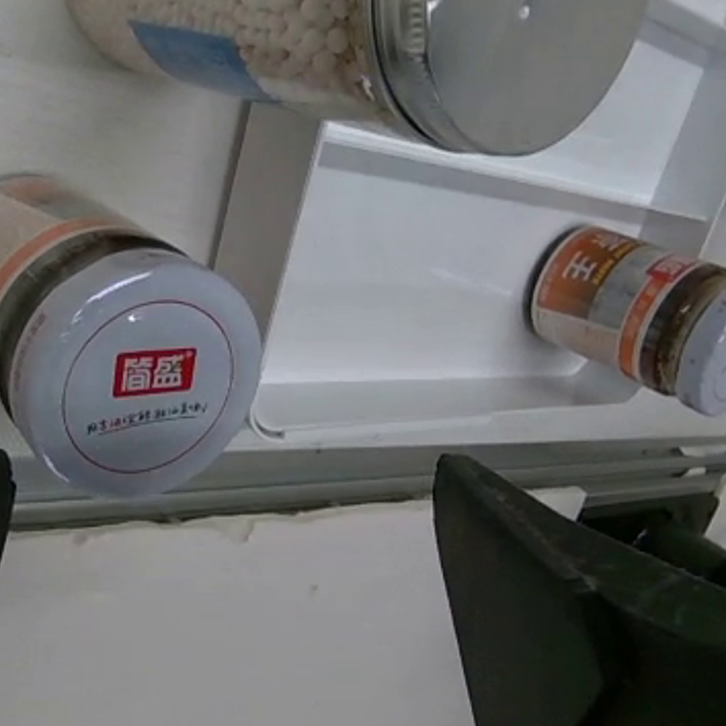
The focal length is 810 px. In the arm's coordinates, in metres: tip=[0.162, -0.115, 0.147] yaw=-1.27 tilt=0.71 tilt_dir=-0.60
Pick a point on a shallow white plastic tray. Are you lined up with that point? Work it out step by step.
Shallow white plastic tray: pixel (382, 253)
Spot straight below the gripper: (117, 381)
Offset right in the image ~ 0.159 m
Offset up in the image ~ -0.023 m, after correcting for the viewing angle (in raw pixels, the point is above the landing spot)
Image right, in the arm's axes = (cos(yaw), sin(yaw)) = (cos(-1.27), sin(-1.27)) = (0.296, -0.955)
Image up, in the arm's axes = (-sin(yaw), cos(yaw)) = (0.955, 0.296)
Move = offset right * image right + offset up * image up = 0.159 * (0.296, -0.955) + (-0.023) * (0.955, 0.296) = (0.025, -0.159) m
Goal = tip + move = (0.162, -0.115) + (0.025, -0.159) = (0.187, -0.274) m
Length of the move = sqrt(0.025**2 + (-0.159)**2) = 0.161 m
Lined up (within 0.02 m)? 0.161 >= 0.02, so no
